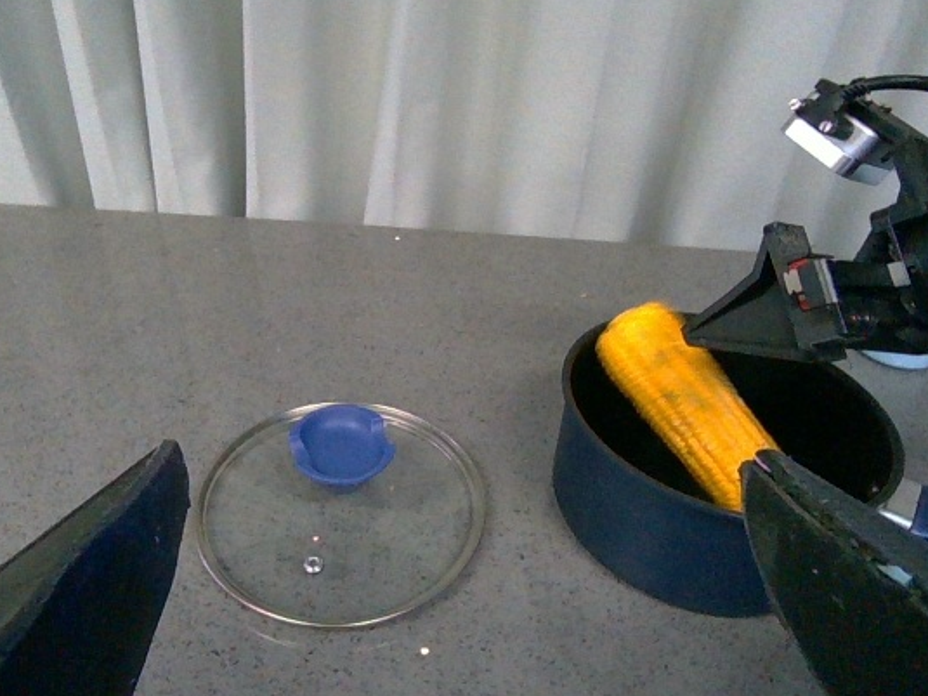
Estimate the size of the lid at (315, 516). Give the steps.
Physical span ≈ 16.4 cm
Opposite edges: (200, 516), (483, 516)
Span in pixels = 483 - 200 = 283 px
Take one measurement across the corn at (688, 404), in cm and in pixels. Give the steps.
Physical span ≈ 4.8 cm
Opposite edges: (655, 432), (723, 376)
Span in pixels = √((723 - 655)² + (432 - 376)²) = 88 px
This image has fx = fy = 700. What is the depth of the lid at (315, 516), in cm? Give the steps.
Depth = focal length · physical span / span in pixels = 700 · 16.4 / 283 = 40.6 cm
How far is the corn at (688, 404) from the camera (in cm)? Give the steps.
Depth = focal length · physical span / span in pixels = 700 · 4.8 / 88 = 38.2 cm
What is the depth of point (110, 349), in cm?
54.6
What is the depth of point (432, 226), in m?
0.75
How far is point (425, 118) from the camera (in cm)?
67.7
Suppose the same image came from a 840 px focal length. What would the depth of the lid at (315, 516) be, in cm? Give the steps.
Depth = focal length · physical span / span in pixels = 840 · 16.4 / 283 = 48.7 cm
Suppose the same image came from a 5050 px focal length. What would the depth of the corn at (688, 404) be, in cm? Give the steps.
Depth = focal length · physical span / span in pixels = 5050 · 4.8 / 88 = 275.5 cm
